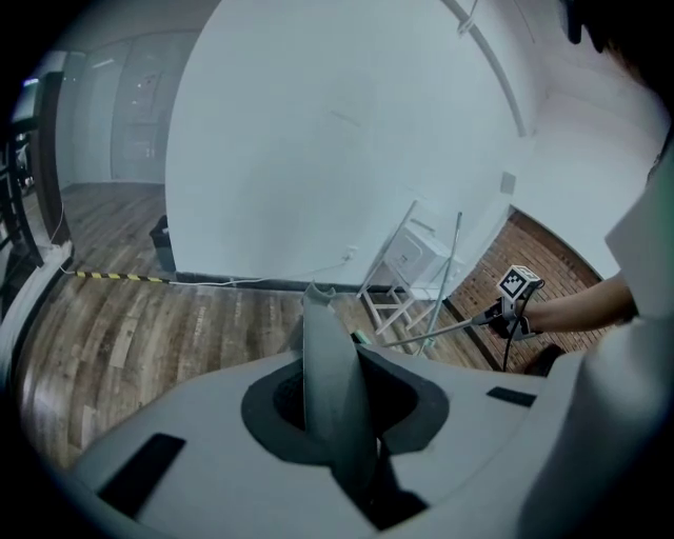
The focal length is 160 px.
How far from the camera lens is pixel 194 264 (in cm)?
70.9

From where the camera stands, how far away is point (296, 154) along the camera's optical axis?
0.579 m

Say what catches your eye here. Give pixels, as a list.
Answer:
- grey dustpan handle [329,368]

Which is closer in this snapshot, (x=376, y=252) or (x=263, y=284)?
(x=263, y=284)

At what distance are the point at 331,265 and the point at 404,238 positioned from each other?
0.502 m

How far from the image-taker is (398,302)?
136.8 cm

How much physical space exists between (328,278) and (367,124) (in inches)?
36.93

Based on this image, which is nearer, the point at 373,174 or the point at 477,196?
the point at 373,174

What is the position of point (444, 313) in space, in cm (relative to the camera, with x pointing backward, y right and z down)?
(-168.9, 128.9, 55.8)

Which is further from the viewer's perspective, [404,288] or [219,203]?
[404,288]

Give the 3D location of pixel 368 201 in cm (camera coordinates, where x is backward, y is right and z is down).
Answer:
(-83.7, 16.1, -36.7)

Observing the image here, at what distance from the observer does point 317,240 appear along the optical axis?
0.897m

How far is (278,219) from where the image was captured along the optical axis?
743 mm

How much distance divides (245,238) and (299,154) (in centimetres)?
48.2

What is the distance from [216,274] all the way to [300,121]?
2.952 feet

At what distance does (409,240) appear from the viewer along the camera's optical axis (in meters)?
0.886

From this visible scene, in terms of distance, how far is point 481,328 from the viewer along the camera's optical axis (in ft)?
4.541

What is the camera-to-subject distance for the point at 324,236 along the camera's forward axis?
895 millimetres
